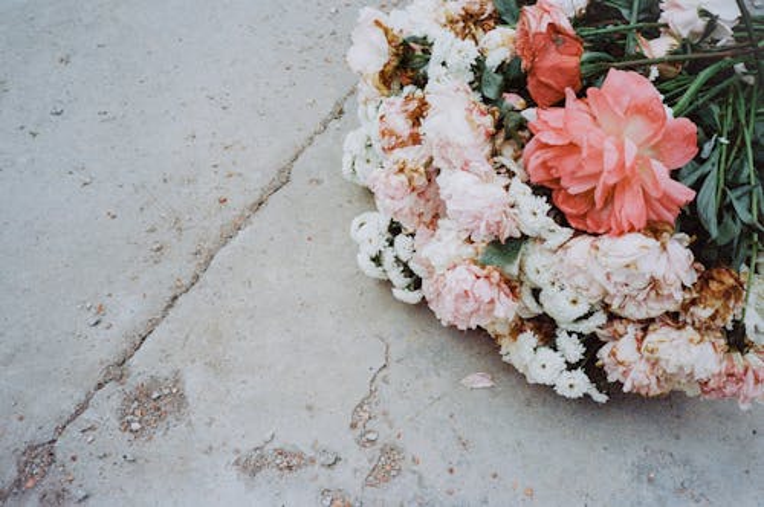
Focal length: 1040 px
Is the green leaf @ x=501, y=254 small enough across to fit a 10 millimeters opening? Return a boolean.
false

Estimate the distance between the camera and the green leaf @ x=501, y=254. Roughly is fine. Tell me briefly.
Depth: 800 millimeters.

